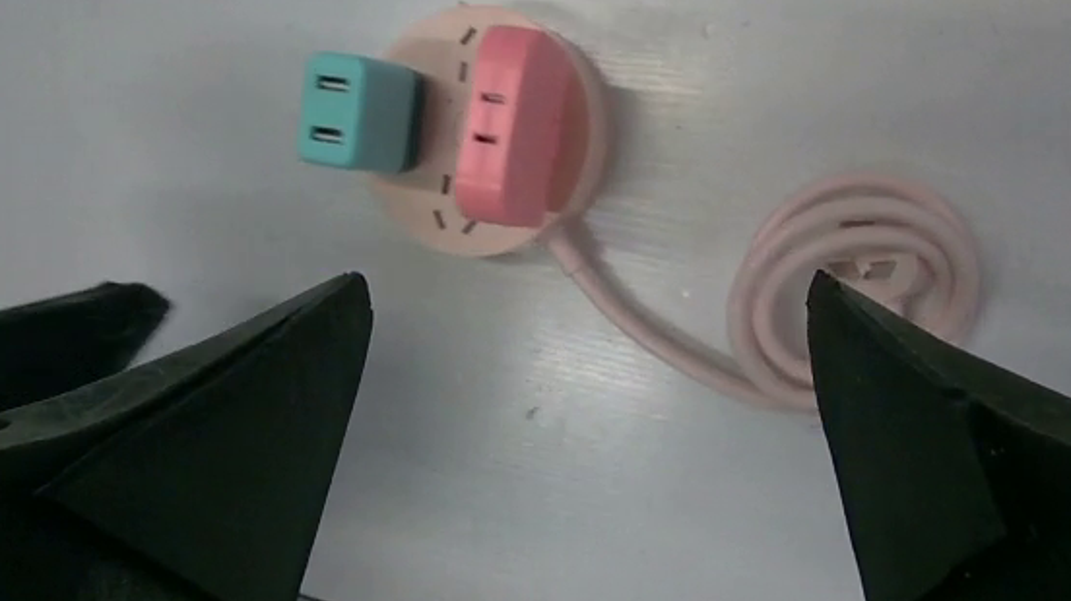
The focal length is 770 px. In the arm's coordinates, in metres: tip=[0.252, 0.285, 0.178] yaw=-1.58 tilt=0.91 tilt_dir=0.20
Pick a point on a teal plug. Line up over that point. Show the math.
Teal plug: pixel (359, 119)
Where the gripper would land: (711, 250)
Gap right in the image ~ -0.110 m
Gap up in the image ~ 0.048 m
Image right, in the arm's axes = (cos(yaw), sin(yaw)) = (cos(-1.58), sin(-1.58)) = (-0.009, -1.000)
Image up, in the arm's axes = (-sin(yaw), cos(yaw)) = (1.000, -0.009)
Move = gap right * image right + gap up * image up = -0.110 * (-0.009, -1.000) + 0.048 * (1.000, -0.009) = (0.049, 0.110) m
New position = tip + move = (0.252, 0.285) + (0.049, 0.110) = (0.301, 0.395) m
Length of the move = sqrt(0.049**2 + 0.110**2) = 0.120 m
Lined up already (within 0.02 m)? 0.120 >= 0.02, so no
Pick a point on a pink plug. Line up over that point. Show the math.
Pink plug: pixel (511, 138)
Where the gripper would land: (711, 250)
Gap right in the image ~ -0.050 m
Gap up in the image ~ 0.039 m
Image right, in the arm's axes = (cos(yaw), sin(yaw)) = (cos(-1.58), sin(-1.58)) = (-0.009, -1.000)
Image up, in the arm's axes = (-sin(yaw), cos(yaw)) = (1.000, -0.009)
Move = gap right * image right + gap up * image up = -0.050 * (-0.009, -1.000) + 0.039 * (1.000, -0.009) = (0.039, 0.050) m
New position = tip + move = (0.252, 0.285) + (0.039, 0.050) = (0.291, 0.335) m
Length of the move = sqrt(0.039**2 + 0.050**2) = 0.063 m
Lined up already (within 0.02 m)? 0.063 >= 0.02, so no
